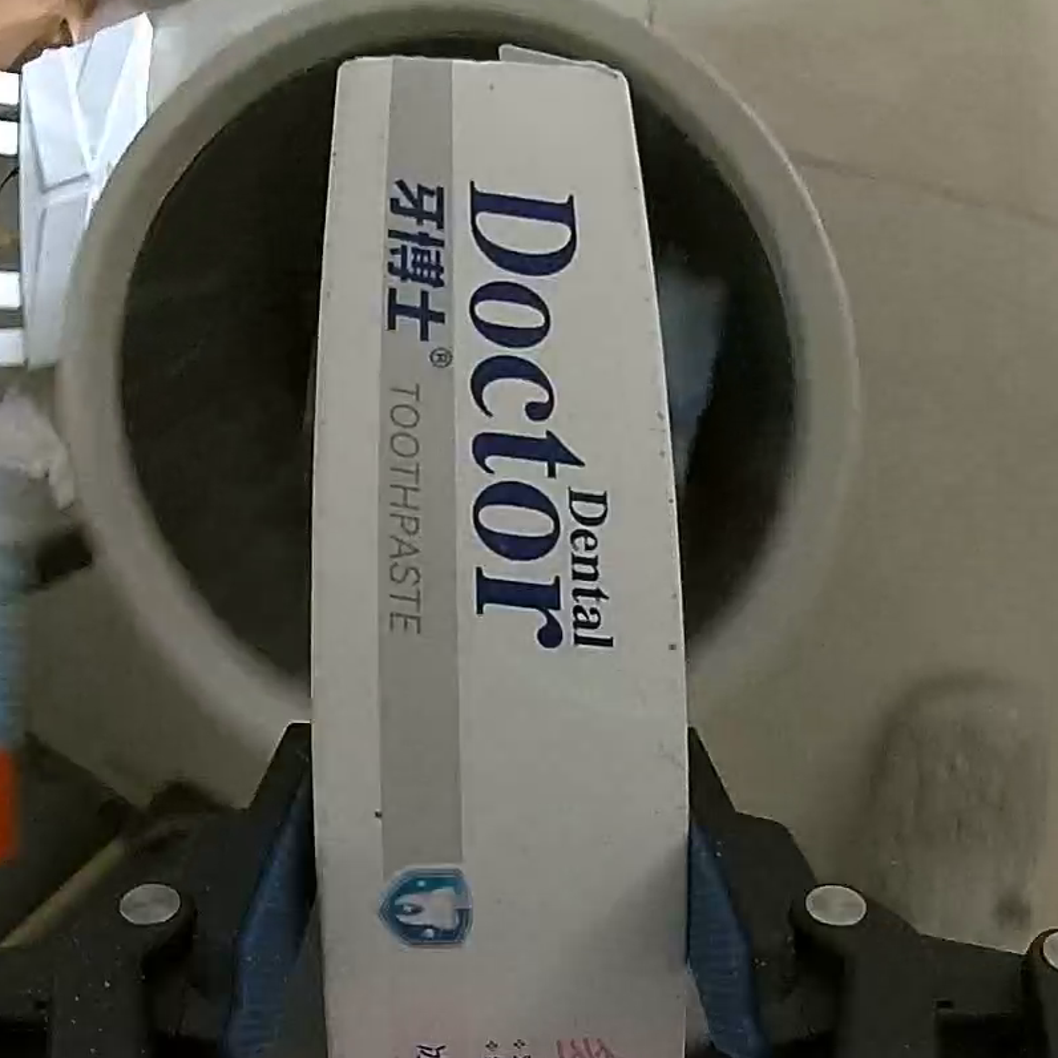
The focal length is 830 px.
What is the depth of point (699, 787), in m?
0.11
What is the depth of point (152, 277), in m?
0.27
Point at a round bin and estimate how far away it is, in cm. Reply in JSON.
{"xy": [189, 351], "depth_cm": 30.5}
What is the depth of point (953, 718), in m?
0.44
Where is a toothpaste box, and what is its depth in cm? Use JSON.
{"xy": [499, 669], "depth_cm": 10.2}
